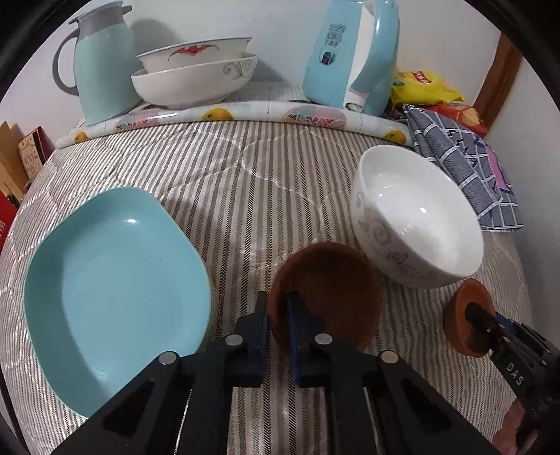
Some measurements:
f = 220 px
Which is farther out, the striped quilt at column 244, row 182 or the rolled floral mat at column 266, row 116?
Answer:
The farther one is the rolled floral mat.
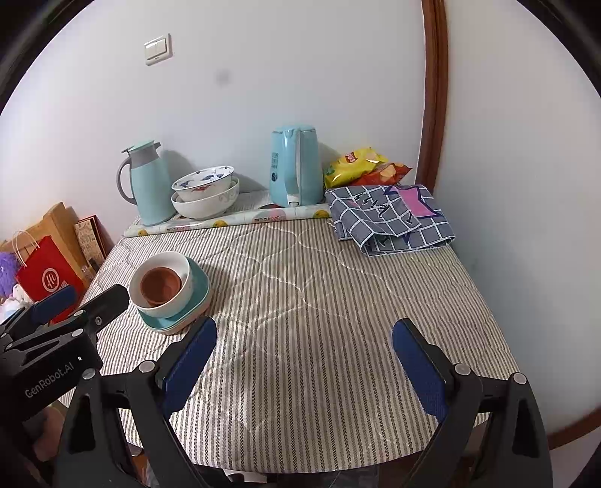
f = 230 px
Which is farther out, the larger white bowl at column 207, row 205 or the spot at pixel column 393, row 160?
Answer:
The farther one is the spot at pixel column 393, row 160.
